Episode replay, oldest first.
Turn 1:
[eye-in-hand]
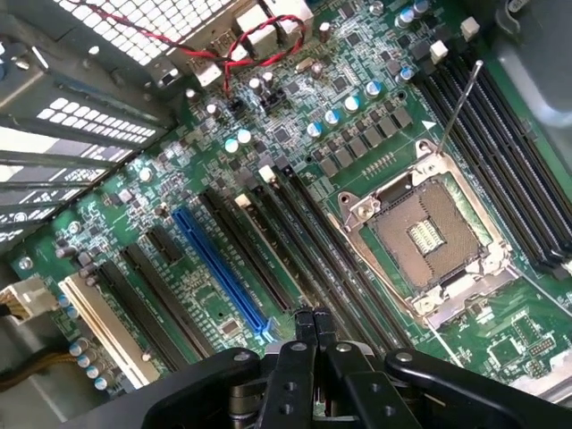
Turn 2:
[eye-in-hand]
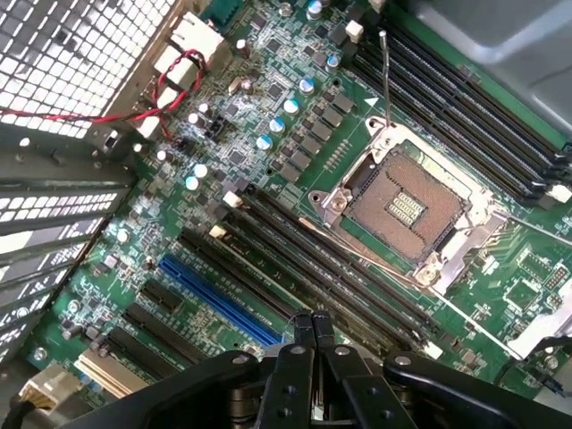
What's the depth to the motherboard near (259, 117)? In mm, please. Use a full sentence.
In this image, the depth of the motherboard near (259, 117) is roughly 213 mm.
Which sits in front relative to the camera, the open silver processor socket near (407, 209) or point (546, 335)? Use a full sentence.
In the depth comparison of the open silver processor socket near (407, 209) and point (546, 335), the closer one is point (546, 335).
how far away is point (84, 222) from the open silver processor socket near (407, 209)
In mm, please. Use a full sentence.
Point (84, 222) lies at a distance from the open silver processor socket near (407, 209) of about 188 mm.
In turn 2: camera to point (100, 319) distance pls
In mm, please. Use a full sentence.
From where the picture was taken, point (100, 319) is about 228 mm away.
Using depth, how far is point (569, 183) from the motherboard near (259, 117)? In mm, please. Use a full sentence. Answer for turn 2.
The distance from point (569, 183) to the motherboard near (259, 117) is 180 mm.
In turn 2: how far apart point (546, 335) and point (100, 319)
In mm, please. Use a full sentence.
Point (100, 319) lies at a distance from point (546, 335) of about 250 mm.
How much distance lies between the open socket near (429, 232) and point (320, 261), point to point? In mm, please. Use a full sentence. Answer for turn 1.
The distance from the open socket near (429, 232) to point (320, 261) is 69 mm.
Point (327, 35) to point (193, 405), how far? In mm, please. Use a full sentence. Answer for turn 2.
A straight line from point (327, 35) to point (193, 405) would be 202 mm long.
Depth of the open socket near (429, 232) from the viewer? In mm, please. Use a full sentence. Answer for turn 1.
From where the picture was taken, the open socket near (429, 232) is about 215 mm away.
